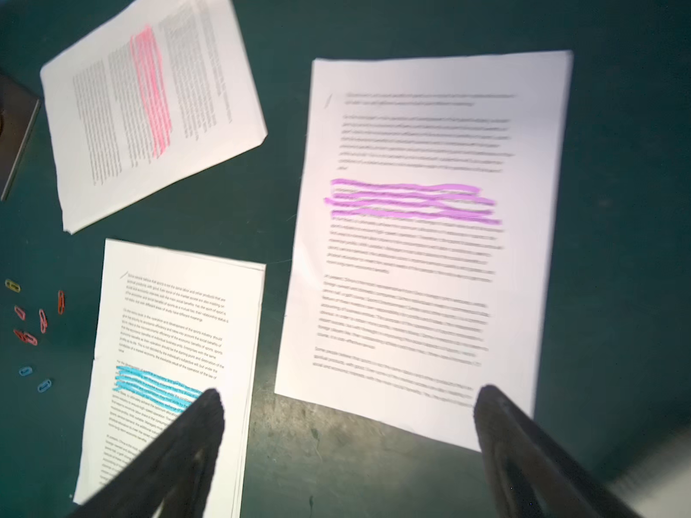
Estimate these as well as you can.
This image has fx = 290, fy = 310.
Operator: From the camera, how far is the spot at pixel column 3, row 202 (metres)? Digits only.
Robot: 0.413
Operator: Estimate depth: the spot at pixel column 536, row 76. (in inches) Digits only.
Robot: 8.8
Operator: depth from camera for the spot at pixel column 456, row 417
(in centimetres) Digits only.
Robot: 24.6
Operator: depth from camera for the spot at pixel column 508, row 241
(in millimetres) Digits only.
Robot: 232
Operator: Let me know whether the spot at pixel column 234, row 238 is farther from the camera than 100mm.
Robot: Yes
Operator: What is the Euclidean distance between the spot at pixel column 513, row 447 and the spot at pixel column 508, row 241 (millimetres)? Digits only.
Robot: 185
